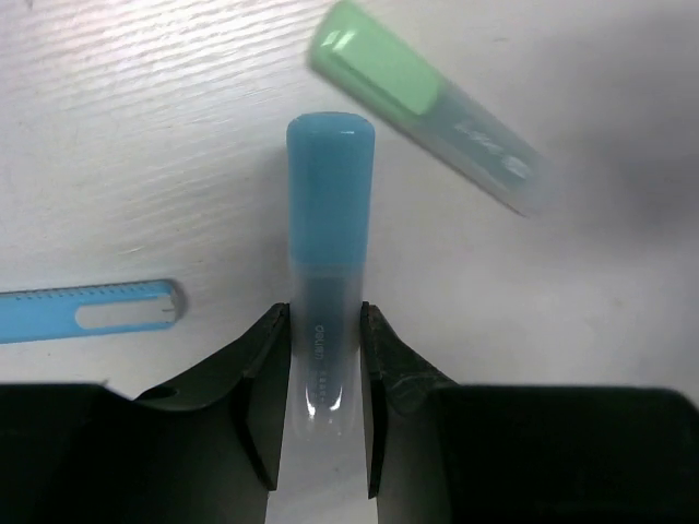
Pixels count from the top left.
1. Depth reading at the green marker located at [355, 51]?
14.4 cm
2. Teleop here, how wide is the light blue marker located at [329, 144] so I can set the jaws?
2.1 cm
